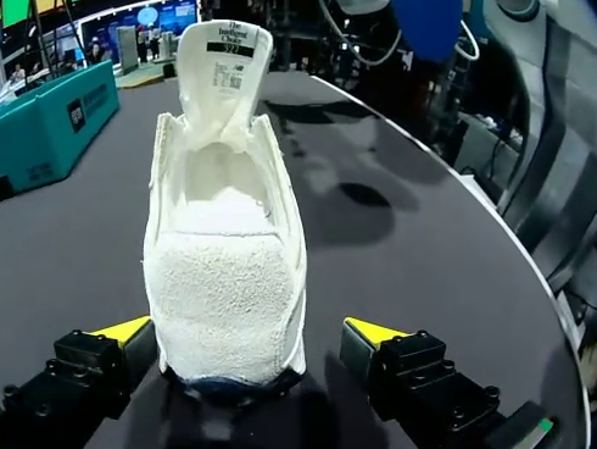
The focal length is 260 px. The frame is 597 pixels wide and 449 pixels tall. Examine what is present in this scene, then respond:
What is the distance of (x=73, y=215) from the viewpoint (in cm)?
21.9

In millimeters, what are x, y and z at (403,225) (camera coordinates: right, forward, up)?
(115, 265, 0)

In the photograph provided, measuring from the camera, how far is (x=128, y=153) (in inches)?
12.79

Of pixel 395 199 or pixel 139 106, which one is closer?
pixel 395 199

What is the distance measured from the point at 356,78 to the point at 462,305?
3154 mm

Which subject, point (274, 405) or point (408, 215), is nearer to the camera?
point (274, 405)

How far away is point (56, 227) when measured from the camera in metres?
0.201

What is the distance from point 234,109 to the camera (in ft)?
0.604

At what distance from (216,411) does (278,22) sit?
96.30 inches

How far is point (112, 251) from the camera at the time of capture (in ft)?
0.635

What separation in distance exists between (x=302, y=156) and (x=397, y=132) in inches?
10.34

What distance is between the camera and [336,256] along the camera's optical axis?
0.223 meters

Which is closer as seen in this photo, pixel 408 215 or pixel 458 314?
pixel 458 314

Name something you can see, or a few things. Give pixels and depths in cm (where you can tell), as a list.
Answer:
- shoe tongue (227, 60): 15.6 cm
- sneaker (223, 269)

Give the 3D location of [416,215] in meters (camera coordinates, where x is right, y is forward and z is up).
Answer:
(0.139, 0.282, 0.011)

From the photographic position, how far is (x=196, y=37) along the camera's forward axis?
0.136 m

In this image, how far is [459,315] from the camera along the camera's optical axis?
18.9 cm

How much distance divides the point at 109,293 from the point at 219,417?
13.3 centimetres
